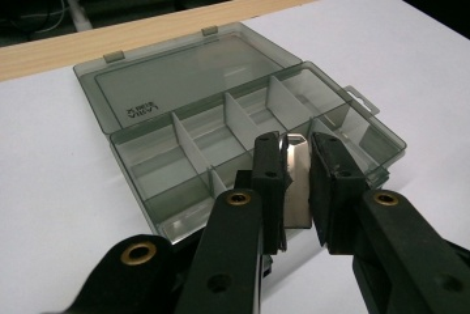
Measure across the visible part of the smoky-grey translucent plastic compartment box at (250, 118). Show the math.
Physical span ~ 21.8 cm
Endpoints: (116, 156), (354, 89)
Span in pixels = sqrt((354 - 116)**2 + (156 - 89)**2) = 247 px
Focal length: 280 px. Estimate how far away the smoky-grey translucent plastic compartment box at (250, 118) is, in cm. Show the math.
Depth = focal length * physical span / span in pixels = 280 * 21.8 / 247 = 24.7 cm
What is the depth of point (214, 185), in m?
0.207
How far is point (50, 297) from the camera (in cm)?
17.6
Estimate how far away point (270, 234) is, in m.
0.083
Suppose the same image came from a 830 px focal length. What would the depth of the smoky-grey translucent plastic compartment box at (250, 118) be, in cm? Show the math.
Depth = focal length * physical span / span in pixels = 830 * 21.8 / 247 = 73.3 cm
